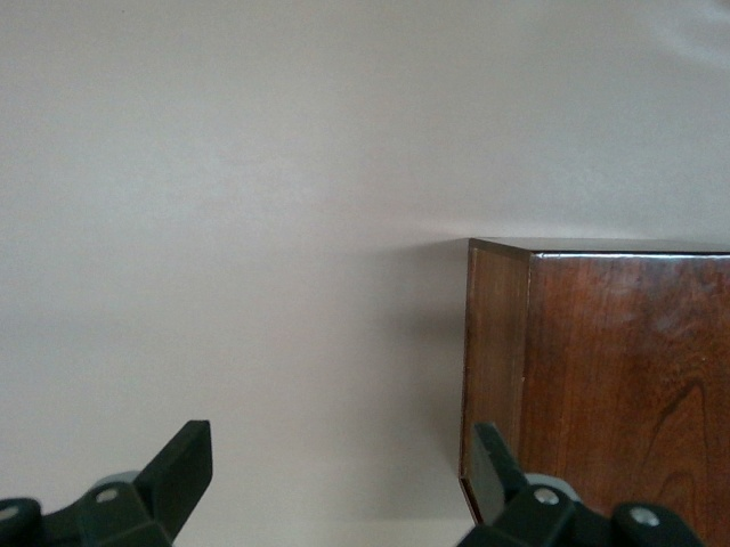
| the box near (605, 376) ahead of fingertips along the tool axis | 22.4 centimeters |
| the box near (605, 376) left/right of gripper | right |
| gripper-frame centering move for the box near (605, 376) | right 22.1 centimeters / down 4.5 centimeters |
